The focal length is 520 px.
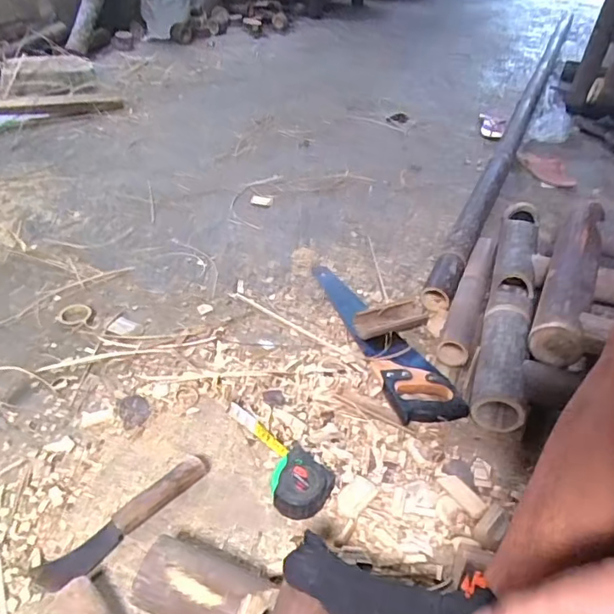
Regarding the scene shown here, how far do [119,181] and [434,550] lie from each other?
3.580 ft

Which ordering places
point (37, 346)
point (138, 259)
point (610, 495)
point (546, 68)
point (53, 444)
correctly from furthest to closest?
point (546, 68) → point (138, 259) → point (37, 346) → point (53, 444) → point (610, 495)

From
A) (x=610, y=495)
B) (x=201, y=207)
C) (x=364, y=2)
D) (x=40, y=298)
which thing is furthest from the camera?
(x=364, y=2)

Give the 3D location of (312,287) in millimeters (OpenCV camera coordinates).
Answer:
(11, -39, 1052)

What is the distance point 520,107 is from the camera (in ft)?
5.91

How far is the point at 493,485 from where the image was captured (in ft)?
2.40

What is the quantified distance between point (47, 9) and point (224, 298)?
4.598 feet

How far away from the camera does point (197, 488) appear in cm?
69.5

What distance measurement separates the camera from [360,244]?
119.4 cm

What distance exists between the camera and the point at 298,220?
122.6 cm

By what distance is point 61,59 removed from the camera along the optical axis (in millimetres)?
1565

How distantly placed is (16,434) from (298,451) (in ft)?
1.32

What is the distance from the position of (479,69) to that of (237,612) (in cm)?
207.4

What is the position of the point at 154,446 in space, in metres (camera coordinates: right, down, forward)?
(-0.221, 0.203, 0.742)

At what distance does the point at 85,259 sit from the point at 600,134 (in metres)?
1.57

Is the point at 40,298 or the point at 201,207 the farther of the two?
the point at 201,207

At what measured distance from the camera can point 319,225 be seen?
3.998 feet

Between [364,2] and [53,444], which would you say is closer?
[53,444]

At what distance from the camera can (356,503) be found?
69.4 cm

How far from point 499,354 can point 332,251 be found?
46.0cm

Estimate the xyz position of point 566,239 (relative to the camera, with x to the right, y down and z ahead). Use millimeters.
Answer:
(506, -131, 1017)

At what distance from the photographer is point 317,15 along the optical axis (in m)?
2.26

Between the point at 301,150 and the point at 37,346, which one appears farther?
the point at 301,150
